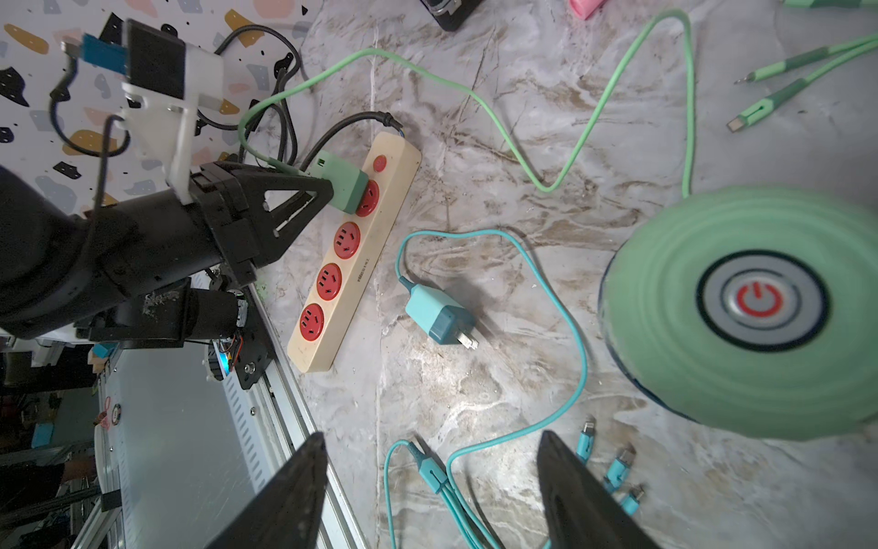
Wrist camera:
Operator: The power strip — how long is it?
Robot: 248 millimetres.
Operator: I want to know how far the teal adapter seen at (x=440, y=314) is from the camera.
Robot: 231 millimetres.
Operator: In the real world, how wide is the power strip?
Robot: 48 millimetres.
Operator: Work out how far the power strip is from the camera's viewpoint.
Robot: 308 millimetres.
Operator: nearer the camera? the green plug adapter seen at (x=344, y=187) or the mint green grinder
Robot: The mint green grinder.
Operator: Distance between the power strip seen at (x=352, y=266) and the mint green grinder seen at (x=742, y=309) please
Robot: 278 millimetres.
